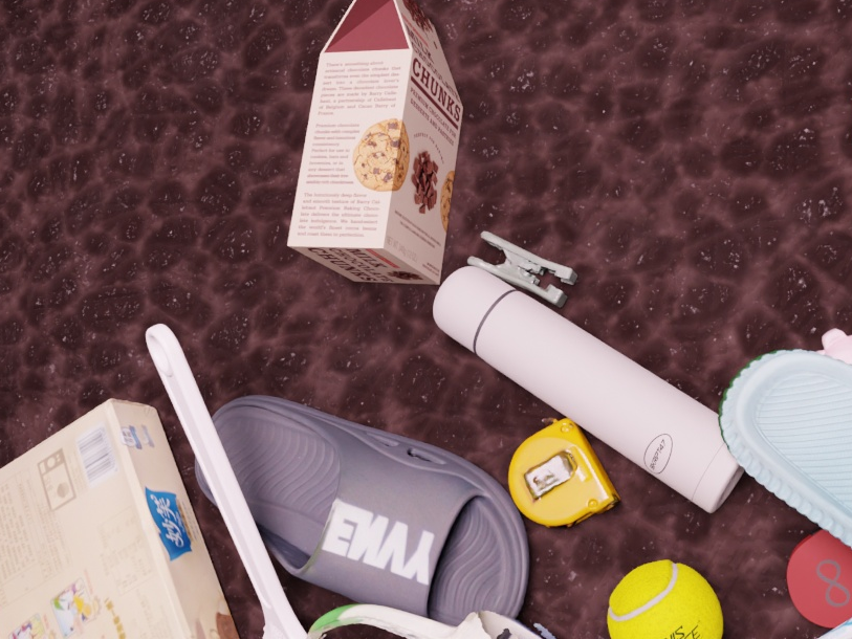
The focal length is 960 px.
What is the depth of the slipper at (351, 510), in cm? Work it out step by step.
Edge pixels: (229, 460), (530, 557)
Real size across the line of sight ≈ 20.6 cm
Size in the image = √((530 − 229)² + (557 − 460)²) = 316 px
Distance = focal length × real size / size in the image = 960 × 20.6 / 316 = 62.6 cm
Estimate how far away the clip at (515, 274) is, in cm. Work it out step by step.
Edge pixels: (480, 236), (576, 281)
Real size across the line of sight ≈ 7.3 cm
Size in the image = √((576 − 480)² + (281 − 236)²) = 106 px
Distance = focal length × real size / size in the image = 960 × 7.3 / 106 = 66.1 cm
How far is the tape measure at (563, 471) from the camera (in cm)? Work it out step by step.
Edge pixels: (533, 434), (581, 521)
Real size across the line of sight ≈ 6.4 cm
Size in the image = √((581 − 533)² + (521 − 434)²) = 99 px
Distance = focal length × real size / size in the image = 960 × 6.4 / 99 = 62.1 cm
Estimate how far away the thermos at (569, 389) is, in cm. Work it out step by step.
Edge pixels: (442, 281), (738, 481)
Real size across the line of sight ≈ 22.7 cm
Size in the image = √((738 − 442)² + (481 − 281)²) = 357 px
Distance = focal length × real size / size in the image = 960 × 22.7 / 357 = 61.0 cm
